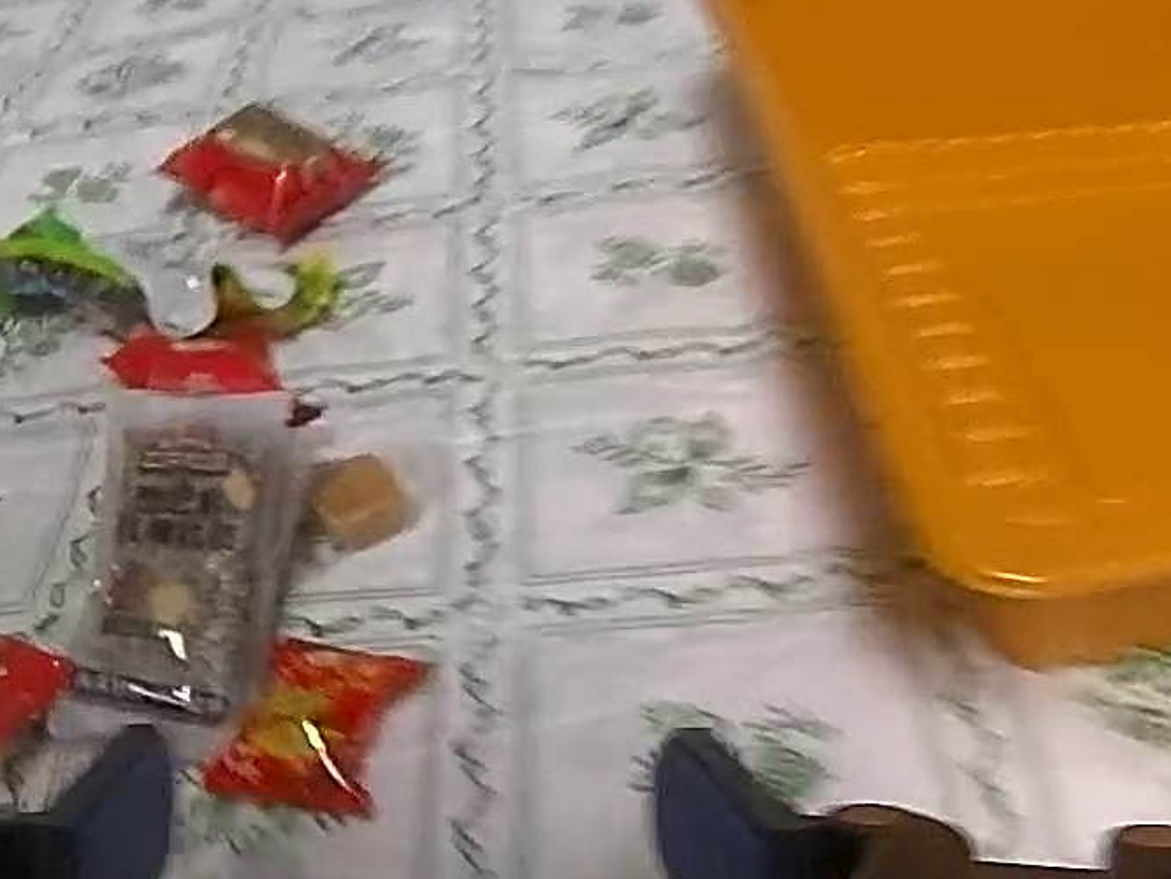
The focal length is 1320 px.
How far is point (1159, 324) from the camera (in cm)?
32.5
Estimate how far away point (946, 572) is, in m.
0.199
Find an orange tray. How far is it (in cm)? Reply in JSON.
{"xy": [1085, 25], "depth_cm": 38.5}
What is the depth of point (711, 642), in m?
0.274
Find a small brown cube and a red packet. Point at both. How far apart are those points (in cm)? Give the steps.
Small brown cube: at (357, 496), depth ≈ 31.4 cm
Red packet: at (271, 167), depth ≈ 41.6 cm
Gap in the image plane ≈ 10.6 cm
Depth gap = 41.6 − 31.4 = 10.2 cm
Total distance = √(gap in the image plane² + depth gap²) = √(10.6² + 10.2²) = 14.7 cm
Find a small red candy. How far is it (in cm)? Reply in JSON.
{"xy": [6, 691], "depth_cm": 26.9}
